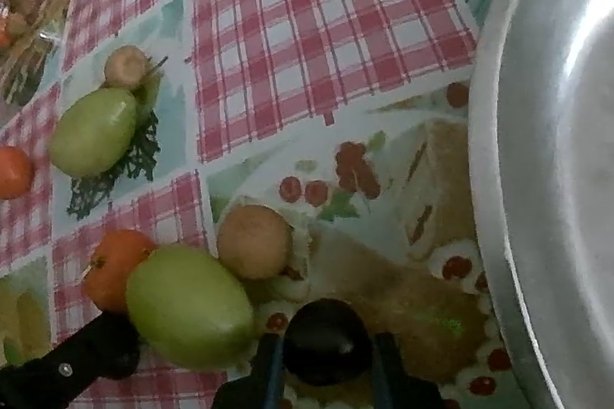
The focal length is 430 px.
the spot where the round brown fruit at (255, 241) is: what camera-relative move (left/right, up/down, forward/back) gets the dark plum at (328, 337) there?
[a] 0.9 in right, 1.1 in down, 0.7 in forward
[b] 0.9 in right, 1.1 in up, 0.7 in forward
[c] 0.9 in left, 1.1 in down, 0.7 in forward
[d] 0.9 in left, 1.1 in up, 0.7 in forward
[d]
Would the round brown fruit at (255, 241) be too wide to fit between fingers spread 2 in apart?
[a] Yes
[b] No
[b]
